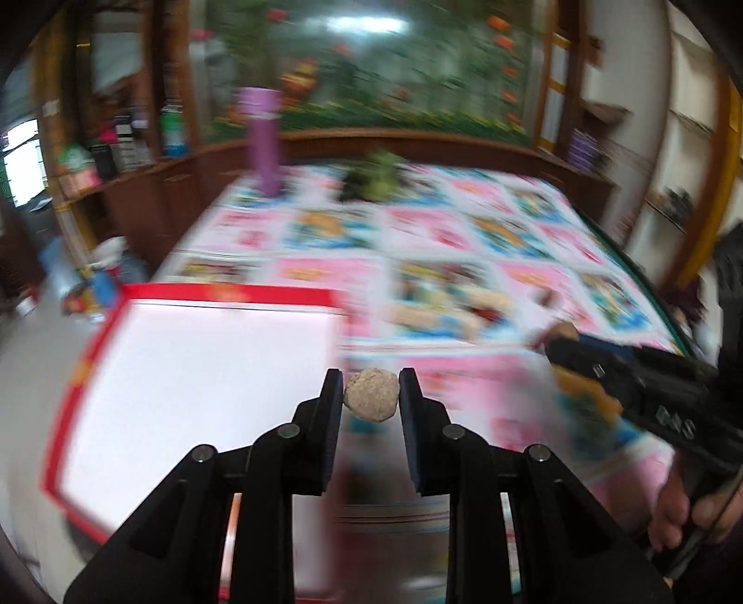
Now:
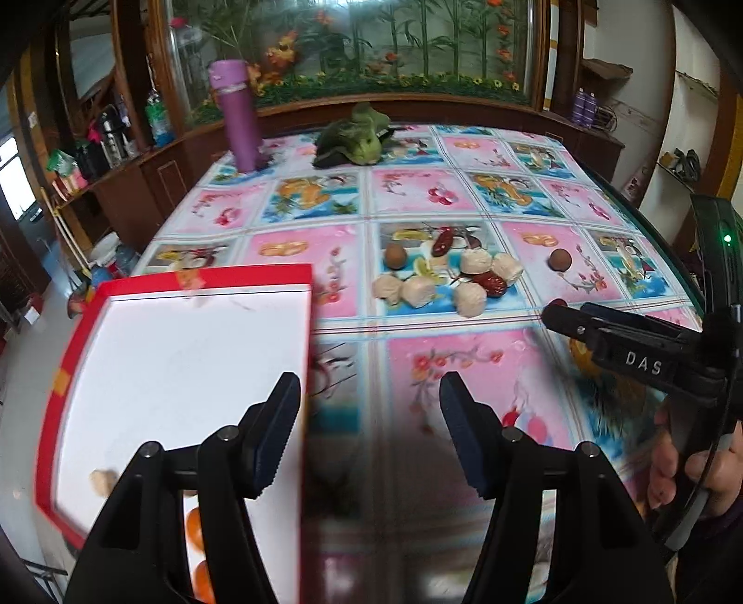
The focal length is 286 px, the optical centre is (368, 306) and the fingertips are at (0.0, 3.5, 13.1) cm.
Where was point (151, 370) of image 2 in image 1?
[180, 372]
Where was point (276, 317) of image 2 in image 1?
[301, 333]
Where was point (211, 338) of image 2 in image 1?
[240, 347]
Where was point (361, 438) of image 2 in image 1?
[374, 439]
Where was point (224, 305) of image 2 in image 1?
[252, 319]
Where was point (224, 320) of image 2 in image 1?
[251, 334]
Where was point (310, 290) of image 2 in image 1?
[334, 312]
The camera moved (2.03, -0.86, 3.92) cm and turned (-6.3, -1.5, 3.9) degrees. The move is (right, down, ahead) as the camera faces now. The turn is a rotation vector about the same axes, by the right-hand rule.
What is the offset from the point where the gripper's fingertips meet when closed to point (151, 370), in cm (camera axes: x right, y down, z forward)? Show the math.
In image 1: (180, 372)
Lens distortion: too large to triangulate
Estimated depth ≈ 18.6 cm
Right of the camera ≈ -18.4 cm
Down from the camera ≈ 5.4 cm
From the fingertips = (right, down, depth) - fingertips = (-18.4, 5.4, 18.6) - (0.0, 3.5, 13.1) = (-18.4, 1.9, 5.5) cm
Between the fingers? no
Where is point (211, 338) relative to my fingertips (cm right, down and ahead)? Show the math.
In image 1: (240, 347)
Lens distortion: too large to triangulate
Estimated depth ≈ 21.0 cm
Right of the camera ≈ -13.0 cm
Down from the camera ≈ 2.6 cm
From the fingertips = (right, down, depth) - fingertips = (-13.0, 2.6, 21.0) - (0.0, 3.5, 13.1) = (-13.0, -0.9, 7.9) cm
Between the fingers? no
